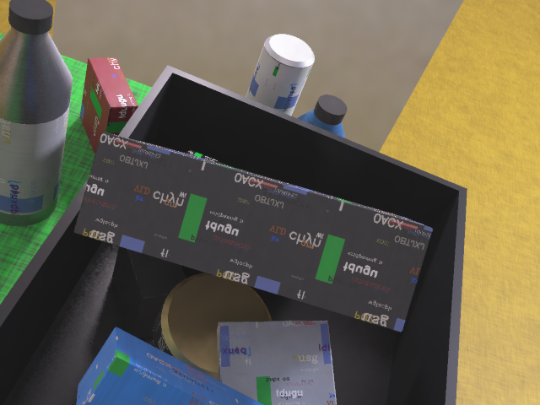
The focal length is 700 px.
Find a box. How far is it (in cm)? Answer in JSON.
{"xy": [254, 230], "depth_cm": 42.0}
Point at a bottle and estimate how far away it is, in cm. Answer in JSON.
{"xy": [31, 115], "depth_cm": 52.8}
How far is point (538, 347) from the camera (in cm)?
163.9
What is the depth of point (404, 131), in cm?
208.2
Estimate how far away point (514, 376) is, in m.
1.554
